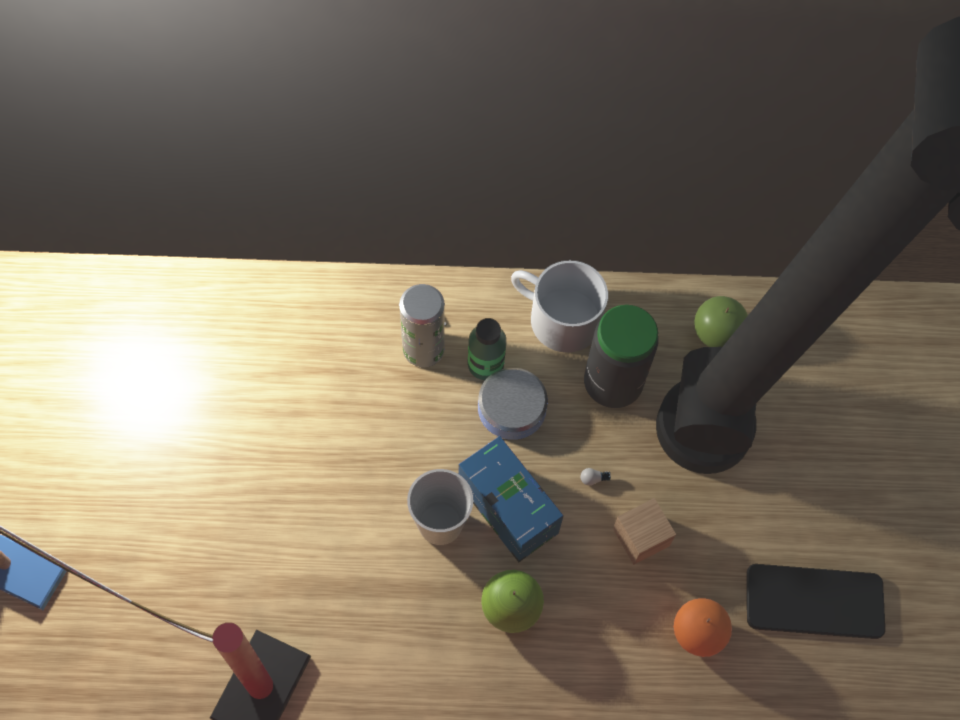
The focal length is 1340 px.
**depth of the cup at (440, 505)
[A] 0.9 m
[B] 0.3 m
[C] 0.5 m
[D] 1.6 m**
[D]

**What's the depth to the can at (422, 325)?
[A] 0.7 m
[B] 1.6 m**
[B]

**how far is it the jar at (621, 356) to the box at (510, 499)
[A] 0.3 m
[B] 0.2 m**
[B]

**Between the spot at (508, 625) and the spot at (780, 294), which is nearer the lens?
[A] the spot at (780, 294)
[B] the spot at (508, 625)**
[A]

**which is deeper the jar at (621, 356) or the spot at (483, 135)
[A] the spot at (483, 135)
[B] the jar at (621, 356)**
[A]

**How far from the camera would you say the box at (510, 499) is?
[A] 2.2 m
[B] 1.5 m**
[B]

